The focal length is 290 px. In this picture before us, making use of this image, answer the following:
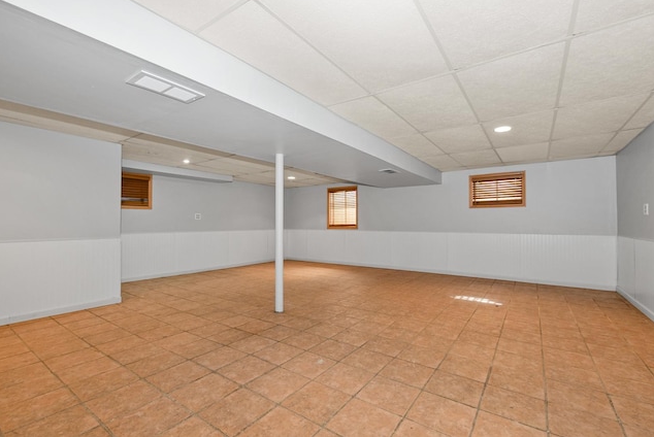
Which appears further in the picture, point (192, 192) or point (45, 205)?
point (192, 192)

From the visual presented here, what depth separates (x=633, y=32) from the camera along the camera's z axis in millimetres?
2058

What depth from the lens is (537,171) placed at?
6.37 metres

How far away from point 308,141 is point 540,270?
5.81m

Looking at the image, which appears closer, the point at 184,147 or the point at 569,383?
the point at 569,383

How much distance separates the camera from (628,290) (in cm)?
493

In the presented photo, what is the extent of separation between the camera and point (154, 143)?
4.96m

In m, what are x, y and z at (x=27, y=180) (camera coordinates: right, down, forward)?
(-4.20, -0.53, 4.12)

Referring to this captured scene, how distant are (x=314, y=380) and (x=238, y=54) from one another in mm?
2795

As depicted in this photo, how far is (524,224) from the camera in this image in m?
6.51

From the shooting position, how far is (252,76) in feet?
8.56

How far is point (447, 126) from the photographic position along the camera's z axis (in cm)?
409

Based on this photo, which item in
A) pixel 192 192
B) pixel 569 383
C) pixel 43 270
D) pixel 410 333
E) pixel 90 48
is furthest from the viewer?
pixel 192 192

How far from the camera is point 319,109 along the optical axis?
3410 millimetres

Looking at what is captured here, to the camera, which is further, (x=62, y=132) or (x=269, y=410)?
(x=62, y=132)

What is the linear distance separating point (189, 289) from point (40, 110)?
3.72 m

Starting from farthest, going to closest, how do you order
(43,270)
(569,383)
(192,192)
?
(192,192), (43,270), (569,383)

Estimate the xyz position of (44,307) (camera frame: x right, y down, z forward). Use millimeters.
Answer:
(-4044, 1279, 4215)

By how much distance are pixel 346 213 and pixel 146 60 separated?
7894mm

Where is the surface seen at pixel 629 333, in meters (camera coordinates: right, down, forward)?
(3.62, 1.37, 3.49)

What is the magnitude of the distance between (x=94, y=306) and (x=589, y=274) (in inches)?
356

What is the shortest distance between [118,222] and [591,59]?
6.41 meters

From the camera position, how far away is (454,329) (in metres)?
3.66
